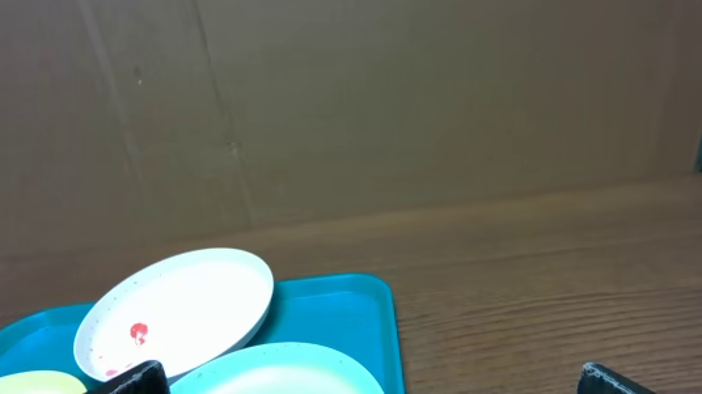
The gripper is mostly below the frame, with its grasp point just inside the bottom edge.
[request] How deep is the tray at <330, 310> relative to the fingertips, in the gripper's pointing direction?
A. 52.8 cm B. 28.0 cm
[reply] B
[request] From the tips of the fingers, how far is it to the white plate at <182, 314>?
A. 25.8 cm B. 39.3 cm
[reply] B
[request] Is the tray positioned to the left or right of the gripper in this frame?
A. right B. left
[reply] B
